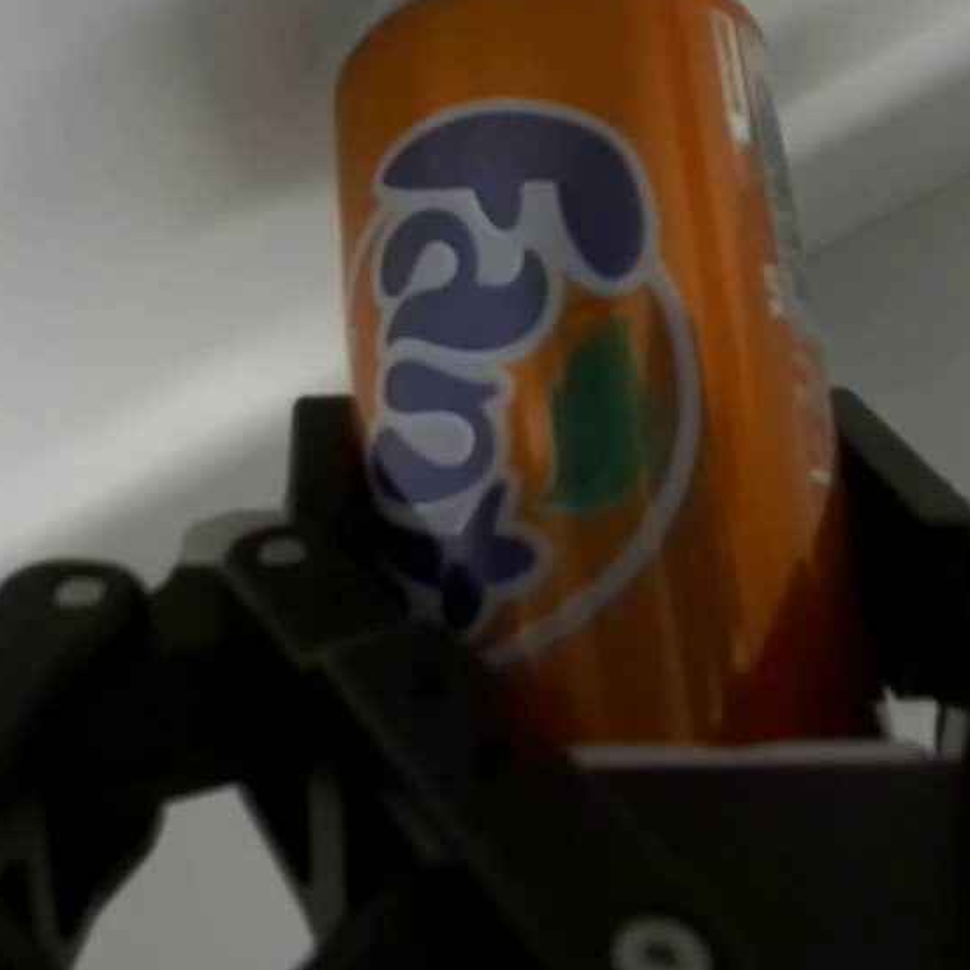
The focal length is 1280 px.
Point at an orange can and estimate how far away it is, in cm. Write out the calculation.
Position in the image: (588, 384)
Edges: (357, 395), (810, 333)
Apparent span = √((810 - 357)² + (395 - 333)²) = 457 px
Real span ≈ 5.1 cm
Depth = focal length · real span / apparent span = 1280 · 5.1 / 457 = 14.3 cm
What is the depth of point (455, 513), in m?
0.13
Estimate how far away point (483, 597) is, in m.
0.13
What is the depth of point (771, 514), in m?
0.13
